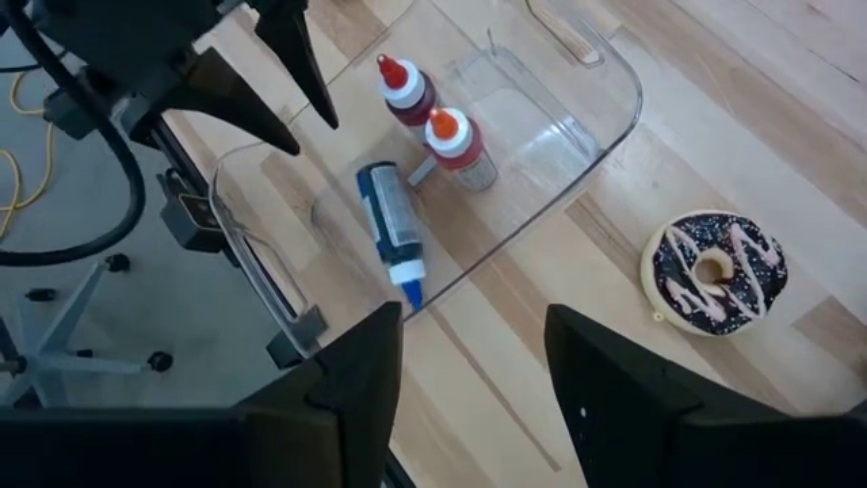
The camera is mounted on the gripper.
Does a band rising from the image's bottom edge touch the white cap @ <408, 271> before it touches the nozzle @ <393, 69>?
yes
Trimming the picture strip by strip from its bottom, does the white cap @ <408, 271> survive longer than the nozzle?
no
